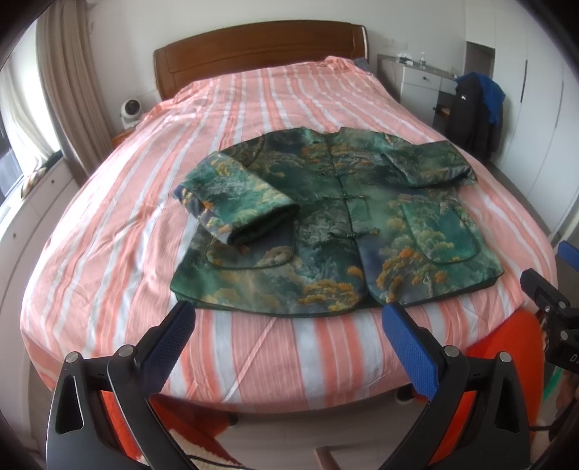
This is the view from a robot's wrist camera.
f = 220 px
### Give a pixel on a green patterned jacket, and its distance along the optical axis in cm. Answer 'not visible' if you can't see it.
337,224, 32.7 cm

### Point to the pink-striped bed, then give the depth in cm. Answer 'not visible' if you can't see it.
109,235, 38.2 cm

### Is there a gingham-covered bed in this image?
No.

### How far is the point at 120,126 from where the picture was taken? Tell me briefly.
Roughly 164.9 cm from the viewpoint.

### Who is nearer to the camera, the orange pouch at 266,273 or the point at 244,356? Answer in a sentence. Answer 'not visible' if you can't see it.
not visible

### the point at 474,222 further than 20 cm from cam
Yes.

